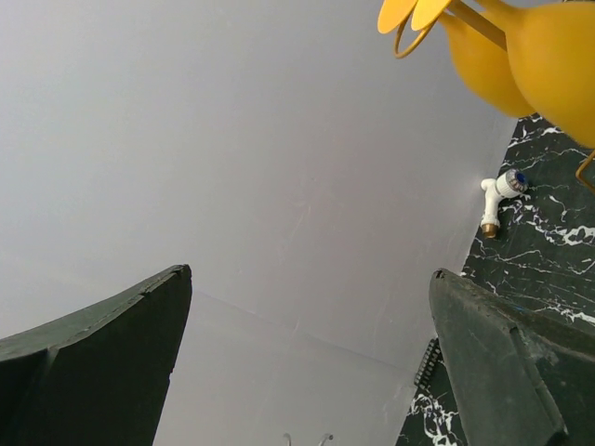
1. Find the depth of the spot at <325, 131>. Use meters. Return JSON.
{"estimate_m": 0.577}
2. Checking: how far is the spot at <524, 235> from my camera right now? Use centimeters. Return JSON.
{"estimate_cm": 54.7}
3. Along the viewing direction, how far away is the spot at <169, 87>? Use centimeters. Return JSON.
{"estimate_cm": 52.2}
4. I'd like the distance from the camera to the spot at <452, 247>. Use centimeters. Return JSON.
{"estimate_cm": 63.7}
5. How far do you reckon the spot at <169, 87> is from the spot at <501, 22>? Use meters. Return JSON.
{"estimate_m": 0.397}
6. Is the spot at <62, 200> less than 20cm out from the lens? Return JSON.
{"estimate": false}
